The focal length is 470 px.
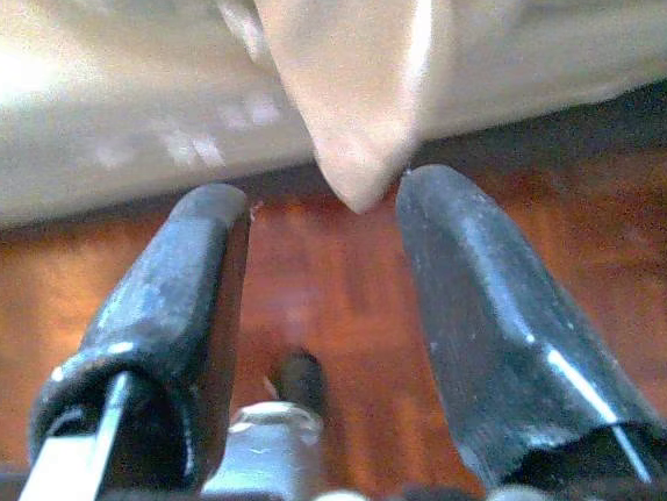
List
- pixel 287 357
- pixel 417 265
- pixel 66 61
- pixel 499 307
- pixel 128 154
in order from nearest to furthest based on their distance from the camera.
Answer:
pixel 499 307, pixel 417 265, pixel 66 61, pixel 128 154, pixel 287 357

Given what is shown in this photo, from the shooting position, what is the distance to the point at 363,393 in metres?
0.69

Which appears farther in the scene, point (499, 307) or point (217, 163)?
point (217, 163)

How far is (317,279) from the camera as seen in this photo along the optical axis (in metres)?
0.68

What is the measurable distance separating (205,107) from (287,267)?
1.286 feet

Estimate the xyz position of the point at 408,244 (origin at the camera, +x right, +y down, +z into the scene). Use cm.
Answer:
(1.5, -0.1, 9.5)

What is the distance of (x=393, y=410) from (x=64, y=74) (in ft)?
1.94

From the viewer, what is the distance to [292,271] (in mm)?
675

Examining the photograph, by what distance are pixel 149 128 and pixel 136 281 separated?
289 mm

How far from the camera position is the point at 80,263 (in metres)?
0.67

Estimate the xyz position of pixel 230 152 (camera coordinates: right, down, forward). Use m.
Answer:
(-0.085, -0.080, 0.382)

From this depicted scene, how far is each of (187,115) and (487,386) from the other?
293 millimetres

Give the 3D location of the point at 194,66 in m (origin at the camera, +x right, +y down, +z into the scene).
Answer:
(-0.081, -0.107, 0.269)

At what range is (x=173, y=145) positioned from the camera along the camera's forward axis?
351 millimetres

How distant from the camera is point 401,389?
68.7cm

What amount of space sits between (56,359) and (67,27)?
57.4cm

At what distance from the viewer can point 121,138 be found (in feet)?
1.06

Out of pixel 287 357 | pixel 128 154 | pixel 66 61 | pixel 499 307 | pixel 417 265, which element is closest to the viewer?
pixel 499 307

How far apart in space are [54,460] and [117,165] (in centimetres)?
35.0

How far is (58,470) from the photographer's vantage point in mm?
52

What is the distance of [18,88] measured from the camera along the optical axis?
10.58 inches

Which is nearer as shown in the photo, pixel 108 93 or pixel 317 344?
pixel 108 93

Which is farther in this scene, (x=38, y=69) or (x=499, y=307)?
(x=38, y=69)
